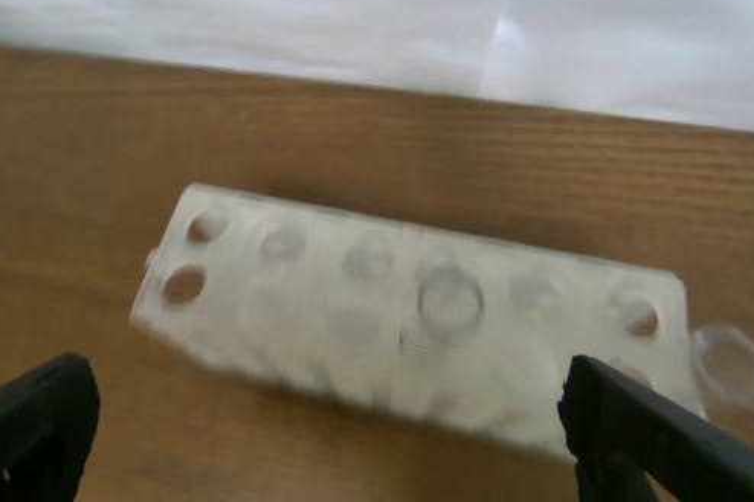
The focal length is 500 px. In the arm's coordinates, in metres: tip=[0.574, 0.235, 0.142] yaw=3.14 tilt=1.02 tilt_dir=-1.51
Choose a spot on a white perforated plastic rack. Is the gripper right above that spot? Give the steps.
White perforated plastic rack: pixel (412, 319)
Going straight down, the gripper lands at: (360, 462)
Error right in the image ~ 0.021 m
Error up in the image ~ 0.036 m
Image right, in the arm's axes = (cos(yaw), sin(yaw)) = (cos(3.14), sin(3.14)) = (-1.000, 0.002)
Image up, in the arm's axes = (-sin(yaw), cos(yaw)) = (-0.002, -1.000)
Move = error right * image right + error up * image up = 0.021 * (-1.000, 0.002) + 0.036 * (-0.002, -1.000) = (-0.021, -0.036) m
Target = tip + move = (0.574, 0.235) + (-0.021, -0.036) = (0.553, 0.199) m
Length of the move = sqrt((-0.021)**2 + (-0.036)**2) = 0.042 m
Lined up (within 0.02 m)? 0.042 >= 0.02, so no
